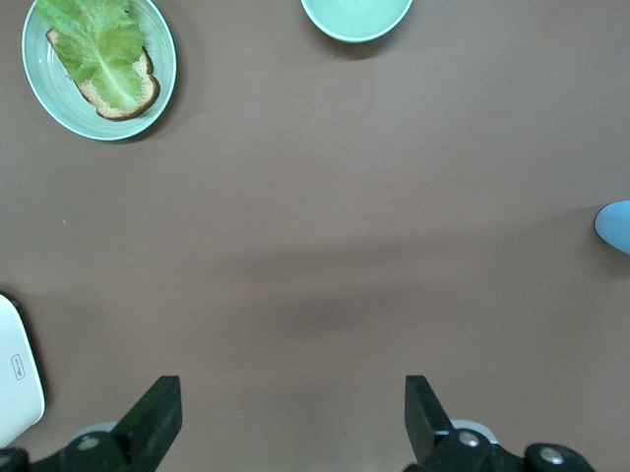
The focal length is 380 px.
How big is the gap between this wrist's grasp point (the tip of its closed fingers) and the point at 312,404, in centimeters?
47.6

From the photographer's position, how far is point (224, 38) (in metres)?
0.49

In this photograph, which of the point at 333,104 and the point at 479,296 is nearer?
the point at 333,104

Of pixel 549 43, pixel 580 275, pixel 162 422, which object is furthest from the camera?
pixel 580 275

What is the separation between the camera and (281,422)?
0.61 metres

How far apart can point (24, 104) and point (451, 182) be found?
597 millimetres

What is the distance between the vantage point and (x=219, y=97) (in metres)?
0.51

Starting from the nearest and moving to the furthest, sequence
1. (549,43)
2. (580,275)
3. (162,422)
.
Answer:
(162,422), (549,43), (580,275)

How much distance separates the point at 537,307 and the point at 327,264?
0.31 meters

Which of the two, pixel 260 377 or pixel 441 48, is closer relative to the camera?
pixel 441 48

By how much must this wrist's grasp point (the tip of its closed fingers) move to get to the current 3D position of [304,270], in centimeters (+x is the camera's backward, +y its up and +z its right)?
(-38.8, 1.8, -0.9)

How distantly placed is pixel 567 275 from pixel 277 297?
1.361 feet

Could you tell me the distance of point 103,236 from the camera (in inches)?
21.93

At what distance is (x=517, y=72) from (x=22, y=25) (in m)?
0.65

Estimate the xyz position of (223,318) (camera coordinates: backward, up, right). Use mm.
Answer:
(-574, -117, -142)

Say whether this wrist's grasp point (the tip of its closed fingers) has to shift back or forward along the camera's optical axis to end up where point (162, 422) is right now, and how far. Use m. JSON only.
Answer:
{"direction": "back", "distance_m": 0.031}

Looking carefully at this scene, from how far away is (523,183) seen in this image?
511 mm

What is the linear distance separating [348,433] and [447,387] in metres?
0.17

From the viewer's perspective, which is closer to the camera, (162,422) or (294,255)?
(162,422)

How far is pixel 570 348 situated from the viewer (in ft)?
1.82

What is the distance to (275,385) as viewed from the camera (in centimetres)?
59.4

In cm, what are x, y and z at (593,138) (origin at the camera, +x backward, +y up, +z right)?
(-49.4, 13.4, 36.0)

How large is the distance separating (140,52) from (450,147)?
42.2 cm

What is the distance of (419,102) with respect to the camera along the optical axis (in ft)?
1.63

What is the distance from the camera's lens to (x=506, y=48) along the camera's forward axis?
47.7 centimetres

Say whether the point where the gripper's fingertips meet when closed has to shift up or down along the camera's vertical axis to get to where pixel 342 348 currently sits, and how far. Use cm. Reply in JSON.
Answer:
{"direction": "down", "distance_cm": 10.1}

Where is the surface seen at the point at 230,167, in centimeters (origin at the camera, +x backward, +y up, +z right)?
(-52.6, 10.0, -12.0)
